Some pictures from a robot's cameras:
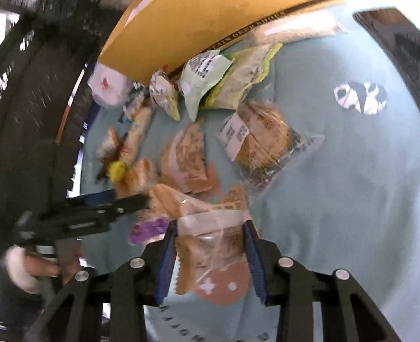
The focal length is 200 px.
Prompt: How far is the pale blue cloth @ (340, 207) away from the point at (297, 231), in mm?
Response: Somewhere around 38 mm.

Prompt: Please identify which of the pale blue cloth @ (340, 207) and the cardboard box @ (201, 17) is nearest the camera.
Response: Going with the pale blue cloth.

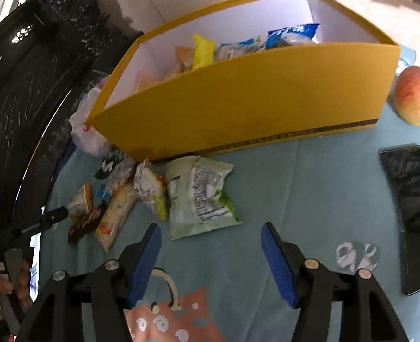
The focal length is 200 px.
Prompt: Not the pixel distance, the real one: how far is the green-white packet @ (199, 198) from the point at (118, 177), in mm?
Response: That's roughly 136 mm.

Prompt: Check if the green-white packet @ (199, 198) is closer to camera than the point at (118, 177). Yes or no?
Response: Yes.

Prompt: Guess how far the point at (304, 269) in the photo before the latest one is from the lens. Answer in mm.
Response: Somewhere near 67 mm.

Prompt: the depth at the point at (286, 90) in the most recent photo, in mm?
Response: I'd estimate 147 mm.

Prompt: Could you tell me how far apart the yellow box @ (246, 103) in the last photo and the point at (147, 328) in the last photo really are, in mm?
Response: 269 mm or so.

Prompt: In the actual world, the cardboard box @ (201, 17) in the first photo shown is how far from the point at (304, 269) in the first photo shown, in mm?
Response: I get 248 mm.

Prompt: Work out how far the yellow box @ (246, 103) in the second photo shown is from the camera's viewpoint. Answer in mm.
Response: Maybe 164 mm.

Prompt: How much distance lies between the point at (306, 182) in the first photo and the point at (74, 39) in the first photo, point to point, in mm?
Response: roughly 671 mm

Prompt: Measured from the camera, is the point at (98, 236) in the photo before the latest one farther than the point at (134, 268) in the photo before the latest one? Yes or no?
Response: Yes.

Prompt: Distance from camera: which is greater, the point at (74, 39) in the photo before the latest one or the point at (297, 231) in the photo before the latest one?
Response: Looks like the point at (74, 39) in the photo before the latest one.

